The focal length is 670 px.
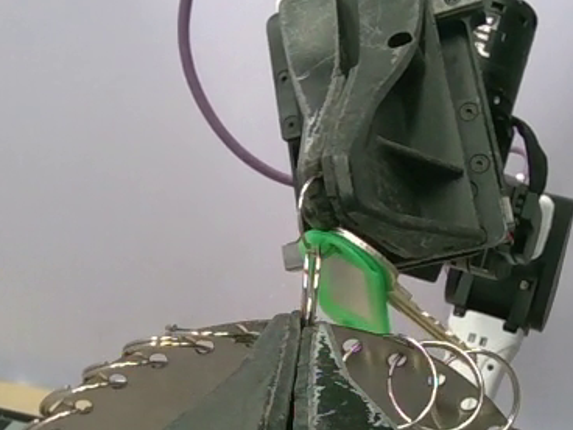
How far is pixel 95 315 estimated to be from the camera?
36.19 inches

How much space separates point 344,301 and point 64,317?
33.51 inches

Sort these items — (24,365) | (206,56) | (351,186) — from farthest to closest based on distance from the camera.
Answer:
(24,365)
(206,56)
(351,186)

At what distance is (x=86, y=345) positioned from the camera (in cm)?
94.1

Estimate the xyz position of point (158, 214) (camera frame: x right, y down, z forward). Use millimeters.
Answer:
(-158, -1, 846)

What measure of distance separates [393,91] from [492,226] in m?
0.05

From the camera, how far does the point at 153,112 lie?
80.1 centimetres

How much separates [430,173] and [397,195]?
0.094 feet

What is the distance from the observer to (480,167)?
0.21 meters

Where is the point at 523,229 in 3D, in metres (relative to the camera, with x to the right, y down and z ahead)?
(0.129, 0.008, 0.355)

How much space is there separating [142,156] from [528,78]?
45.4 cm

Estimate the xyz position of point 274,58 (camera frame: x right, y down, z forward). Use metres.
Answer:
(-0.004, -0.057, 0.246)

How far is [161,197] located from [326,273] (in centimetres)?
70.6

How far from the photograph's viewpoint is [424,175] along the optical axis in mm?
198

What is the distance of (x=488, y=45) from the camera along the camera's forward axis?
298 mm

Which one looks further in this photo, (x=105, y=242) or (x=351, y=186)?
(x=105, y=242)

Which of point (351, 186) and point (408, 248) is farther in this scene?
point (408, 248)

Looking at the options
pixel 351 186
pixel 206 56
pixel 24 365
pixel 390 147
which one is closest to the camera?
pixel 351 186

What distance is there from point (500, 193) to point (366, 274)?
8.2 centimetres

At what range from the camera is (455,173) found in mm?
205

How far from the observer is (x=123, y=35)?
0.78 meters

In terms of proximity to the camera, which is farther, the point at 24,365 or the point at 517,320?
the point at 24,365

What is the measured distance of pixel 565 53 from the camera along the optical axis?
66.5 centimetres
